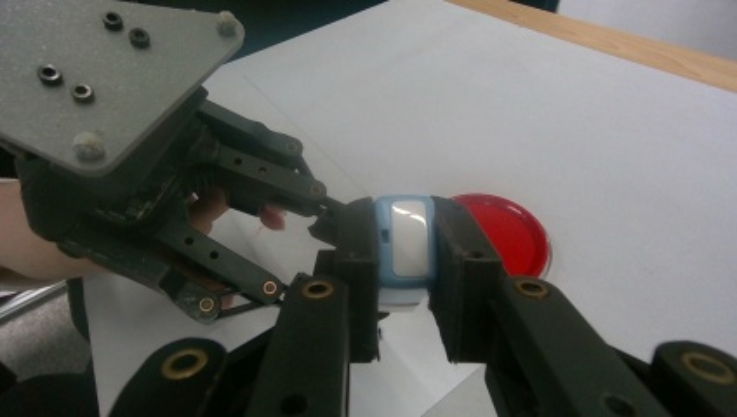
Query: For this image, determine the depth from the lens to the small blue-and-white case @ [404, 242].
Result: Roughly 9 cm.
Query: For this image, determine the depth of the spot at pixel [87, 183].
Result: Roughly 11 cm.
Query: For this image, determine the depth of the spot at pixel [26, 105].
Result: Roughly 8 cm.
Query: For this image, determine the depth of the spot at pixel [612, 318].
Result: Roughly 20 cm.
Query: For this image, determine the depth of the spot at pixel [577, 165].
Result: Roughly 27 cm.
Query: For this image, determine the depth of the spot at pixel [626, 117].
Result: Roughly 31 cm.
